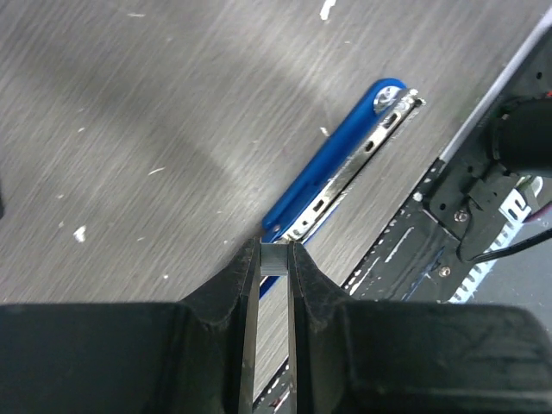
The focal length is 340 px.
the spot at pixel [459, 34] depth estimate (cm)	26.9
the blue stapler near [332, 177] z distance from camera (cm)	23.5
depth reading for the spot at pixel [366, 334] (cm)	3.3
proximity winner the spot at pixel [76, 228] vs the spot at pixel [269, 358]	spot at pixel [76, 228]
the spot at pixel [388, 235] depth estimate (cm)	29.3
